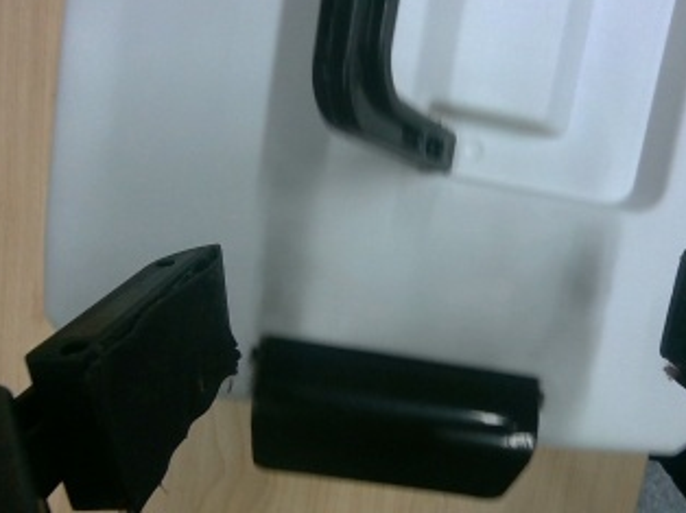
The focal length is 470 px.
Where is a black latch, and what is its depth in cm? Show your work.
Pixel: (394, 433)
Edge pixels: (255, 399), (536, 438)
Size in pixels = sqrt((536 - 255)**2 + (438 - 399)**2) = 284 px
Real size ~ 7.1 cm
Distance = focal length * real size / size in pixels = 470 * 7.1 / 284 = 11.8 cm
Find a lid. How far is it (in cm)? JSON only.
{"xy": [156, 153], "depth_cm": 12.4}
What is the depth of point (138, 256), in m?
0.125
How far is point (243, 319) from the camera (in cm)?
12.4
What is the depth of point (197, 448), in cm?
27.0
